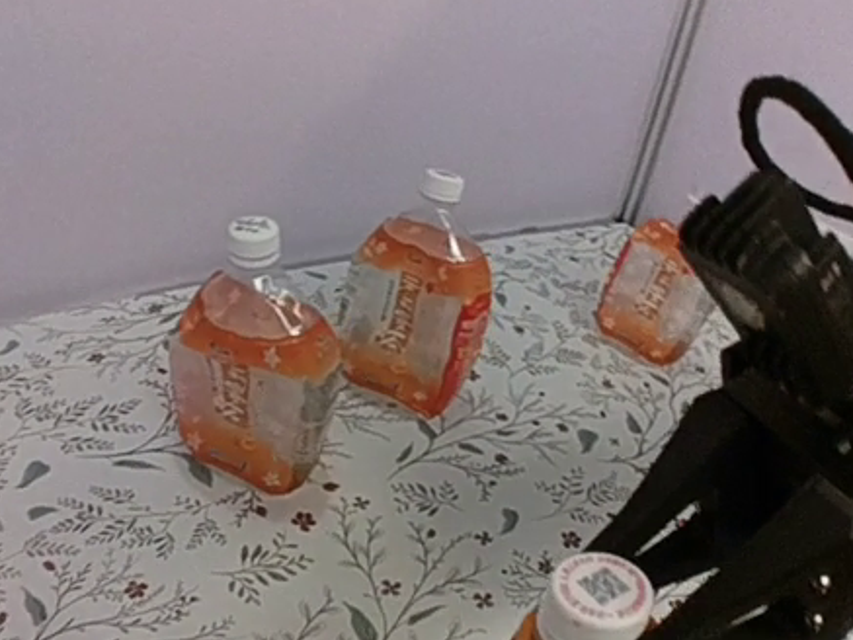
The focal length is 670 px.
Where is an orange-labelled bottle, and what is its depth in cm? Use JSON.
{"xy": [652, 305], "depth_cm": 68.4}
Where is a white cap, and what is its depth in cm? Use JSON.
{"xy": [598, 601], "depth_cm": 16.4}
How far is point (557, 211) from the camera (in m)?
0.995
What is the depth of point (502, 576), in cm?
44.4
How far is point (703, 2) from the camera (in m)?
0.879
